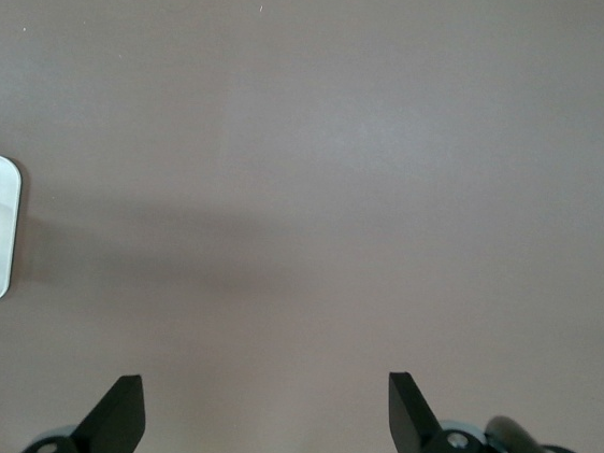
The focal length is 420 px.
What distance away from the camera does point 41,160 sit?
0.585 meters

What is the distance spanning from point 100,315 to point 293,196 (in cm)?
34.4

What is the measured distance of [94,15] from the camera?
1.829 feet

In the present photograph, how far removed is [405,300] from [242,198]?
0.927ft

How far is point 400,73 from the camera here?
570 mm

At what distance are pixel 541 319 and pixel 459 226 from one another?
0.191 meters

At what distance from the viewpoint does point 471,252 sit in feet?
1.993

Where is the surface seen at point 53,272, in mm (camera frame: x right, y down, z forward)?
(-372, 69, 610)

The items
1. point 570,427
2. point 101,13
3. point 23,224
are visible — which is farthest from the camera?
point 570,427

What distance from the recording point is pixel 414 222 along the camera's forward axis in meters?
0.601

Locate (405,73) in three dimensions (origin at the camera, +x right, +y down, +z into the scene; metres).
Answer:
(0.142, -0.209, 0.571)

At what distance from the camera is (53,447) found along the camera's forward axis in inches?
4.01

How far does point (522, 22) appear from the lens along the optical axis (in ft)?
1.841

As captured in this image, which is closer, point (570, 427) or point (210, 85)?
point (210, 85)

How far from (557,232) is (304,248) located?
0.366 meters

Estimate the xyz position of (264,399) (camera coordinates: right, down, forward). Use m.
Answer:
(-0.058, 0.268, 0.641)

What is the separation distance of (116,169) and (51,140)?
0.101m

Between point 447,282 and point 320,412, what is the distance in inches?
10.99

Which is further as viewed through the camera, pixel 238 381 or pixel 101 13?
pixel 238 381

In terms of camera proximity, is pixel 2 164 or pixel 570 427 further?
pixel 570 427

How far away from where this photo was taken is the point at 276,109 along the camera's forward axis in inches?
22.71

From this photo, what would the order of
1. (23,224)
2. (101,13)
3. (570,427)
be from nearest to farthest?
(101,13), (23,224), (570,427)

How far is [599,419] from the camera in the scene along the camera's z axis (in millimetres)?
647
